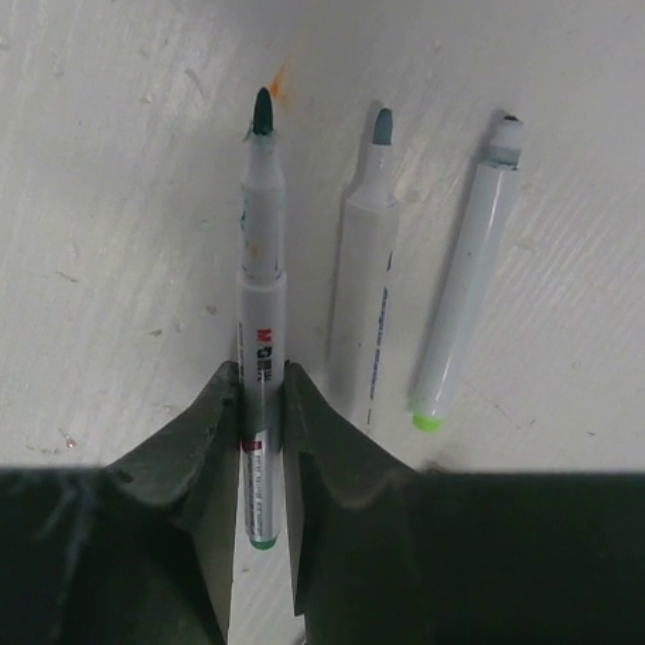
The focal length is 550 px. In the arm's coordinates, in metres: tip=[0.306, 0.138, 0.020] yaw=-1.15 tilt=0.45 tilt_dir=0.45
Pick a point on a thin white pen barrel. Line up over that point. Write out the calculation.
Thin white pen barrel: at (263, 263)
Where the gripper would land: (262, 374)
Error right in the image ≈ 0.001 m
Error up in the image ≈ 0.038 m
Image right, in the arm's axes = (cos(yaw), sin(yaw)) = (cos(-1.15), sin(-1.15)) = (0.408, -0.913)
Image up, in the arm's axes = (-sin(yaw), cos(yaw)) = (0.913, 0.408)
Move = error right · image right + error up · image up = 0.001 · (0.408, -0.913) + 0.038 · (0.913, 0.408) = (0.035, 0.015) m
Goal = tip + move = (0.306, 0.138) + (0.035, 0.015) = (0.341, 0.153) m
Distance to move = √(0.035² + 0.015²) = 0.038 m
Lined up already (within 0.02 m)? 0.038 ≥ 0.02, so no
